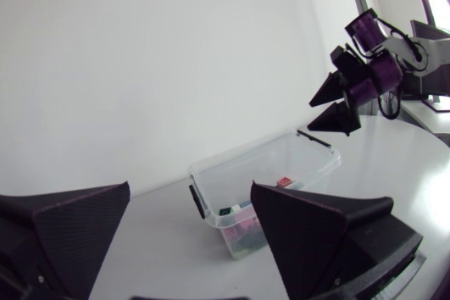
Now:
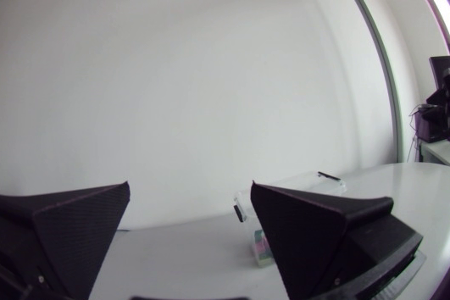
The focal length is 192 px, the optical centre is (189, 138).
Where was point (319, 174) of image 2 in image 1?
[298, 133]
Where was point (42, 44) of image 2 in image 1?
out of view
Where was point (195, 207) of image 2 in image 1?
[143, 176]
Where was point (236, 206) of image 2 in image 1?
[191, 186]
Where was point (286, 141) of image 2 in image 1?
[247, 85]
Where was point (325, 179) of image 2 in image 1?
[308, 140]
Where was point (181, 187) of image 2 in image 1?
[123, 156]
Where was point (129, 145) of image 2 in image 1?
[51, 116]
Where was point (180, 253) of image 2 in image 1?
[136, 244]
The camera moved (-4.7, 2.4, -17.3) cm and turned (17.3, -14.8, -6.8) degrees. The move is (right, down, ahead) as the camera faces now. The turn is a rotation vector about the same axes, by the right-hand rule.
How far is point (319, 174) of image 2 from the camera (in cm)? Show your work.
Same point in image 1: (298, 133)
Lens distortion: too large to triangulate
Estimated depth ≈ 48.4 cm
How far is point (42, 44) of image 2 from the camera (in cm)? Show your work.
Same point in image 1: out of view, so can't triangulate
Estimated depth ≈ 75.9 cm
